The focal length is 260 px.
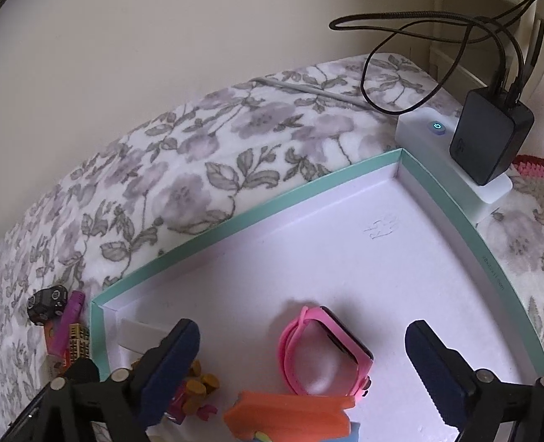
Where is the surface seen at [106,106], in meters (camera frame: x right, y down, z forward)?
(-0.289, -0.203, 0.344)

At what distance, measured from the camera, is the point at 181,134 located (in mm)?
318

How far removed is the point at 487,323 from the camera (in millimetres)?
117

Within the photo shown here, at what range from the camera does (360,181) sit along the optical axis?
19.1 centimetres

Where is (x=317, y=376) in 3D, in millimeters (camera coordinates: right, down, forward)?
(26, 94, 134)

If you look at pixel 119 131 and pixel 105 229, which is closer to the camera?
pixel 105 229

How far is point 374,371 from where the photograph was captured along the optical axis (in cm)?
12.6

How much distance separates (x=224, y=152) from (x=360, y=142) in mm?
140

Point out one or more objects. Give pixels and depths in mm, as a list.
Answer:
- box (254,221): 186 mm
- pink watch (324,354): 140 mm

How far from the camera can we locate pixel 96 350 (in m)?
0.155

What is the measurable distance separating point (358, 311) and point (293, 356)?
5.0cm

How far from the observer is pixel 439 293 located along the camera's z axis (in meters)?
0.139

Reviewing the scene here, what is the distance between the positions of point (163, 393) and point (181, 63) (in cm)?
41.0

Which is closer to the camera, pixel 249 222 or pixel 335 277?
pixel 335 277

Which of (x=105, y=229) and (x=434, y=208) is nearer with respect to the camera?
(x=434, y=208)

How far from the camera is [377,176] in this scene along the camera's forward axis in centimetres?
19.2

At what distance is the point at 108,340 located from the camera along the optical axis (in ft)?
0.566

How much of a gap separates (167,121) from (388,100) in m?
0.314
